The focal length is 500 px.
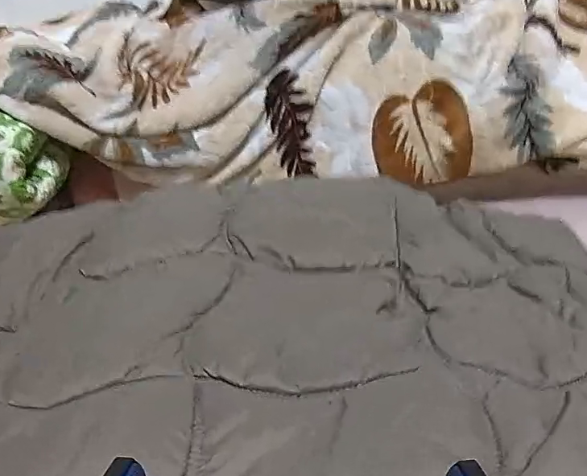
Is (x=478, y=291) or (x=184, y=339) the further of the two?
(x=478, y=291)

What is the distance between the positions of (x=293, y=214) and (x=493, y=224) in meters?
0.12

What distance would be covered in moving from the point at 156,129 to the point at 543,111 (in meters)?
0.42

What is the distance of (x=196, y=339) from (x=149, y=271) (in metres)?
0.06

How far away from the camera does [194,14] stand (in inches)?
25.81

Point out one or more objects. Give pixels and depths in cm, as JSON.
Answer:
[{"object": "leaf-patterned blanket", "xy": [367, 77], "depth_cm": 52.9}]

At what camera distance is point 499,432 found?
0.14 metres

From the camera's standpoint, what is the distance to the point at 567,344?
7.18 inches

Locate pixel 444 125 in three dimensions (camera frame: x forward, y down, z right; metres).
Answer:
(0.496, -0.122, 0.156)

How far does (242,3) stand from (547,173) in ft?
1.44

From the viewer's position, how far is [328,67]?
1.763 feet

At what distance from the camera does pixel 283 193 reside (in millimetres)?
300

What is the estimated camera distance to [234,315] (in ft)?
0.69

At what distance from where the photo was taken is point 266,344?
0.627ft

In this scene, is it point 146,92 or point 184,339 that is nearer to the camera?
point 184,339

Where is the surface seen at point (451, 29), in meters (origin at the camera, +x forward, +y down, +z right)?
(0.518, -0.248, 0.178)

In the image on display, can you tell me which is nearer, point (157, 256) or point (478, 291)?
point (478, 291)

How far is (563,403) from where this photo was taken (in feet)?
0.50
